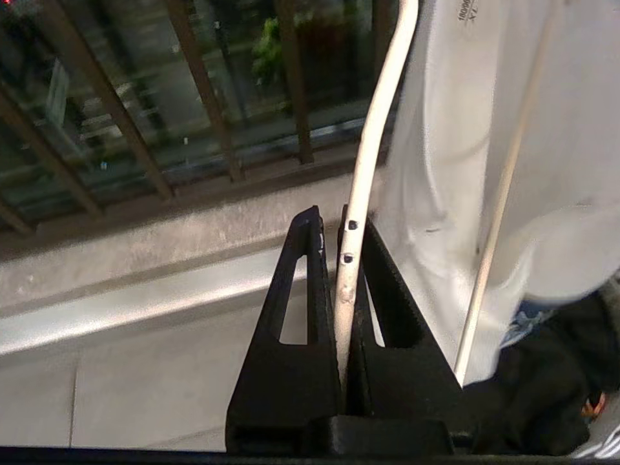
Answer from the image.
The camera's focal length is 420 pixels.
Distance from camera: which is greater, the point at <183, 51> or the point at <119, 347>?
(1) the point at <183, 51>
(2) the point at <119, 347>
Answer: (2) the point at <119, 347>
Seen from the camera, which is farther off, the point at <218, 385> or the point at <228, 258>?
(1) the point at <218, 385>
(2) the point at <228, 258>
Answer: (1) the point at <218, 385>
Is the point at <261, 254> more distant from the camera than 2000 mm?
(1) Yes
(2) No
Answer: (2) No
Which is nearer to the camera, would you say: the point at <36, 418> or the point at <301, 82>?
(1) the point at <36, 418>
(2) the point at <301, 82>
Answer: (2) the point at <301, 82>
